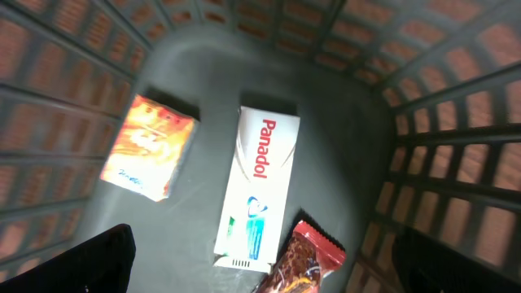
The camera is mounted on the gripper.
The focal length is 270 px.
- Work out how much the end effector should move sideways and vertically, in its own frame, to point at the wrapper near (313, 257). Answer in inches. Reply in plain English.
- To line the gripper up with the wrapper near (313, 257) in its own frame, it should move 1.7 inches to the right and 4.3 inches down.
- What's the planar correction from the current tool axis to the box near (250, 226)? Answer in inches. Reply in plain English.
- To line the gripper up with the box near (250, 226) in its own frame, it should move 0.4 inches to the left and 3.4 inches down.
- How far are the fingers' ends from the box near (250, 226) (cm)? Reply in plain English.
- The distance from the fingertips to the box near (250, 226) is 13.2 centimeters.
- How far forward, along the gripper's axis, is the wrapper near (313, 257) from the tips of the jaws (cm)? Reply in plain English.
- The forward distance from the fingertips along the gripper's pointing direction to the wrapper near (313, 257) is 8.6 centimeters.
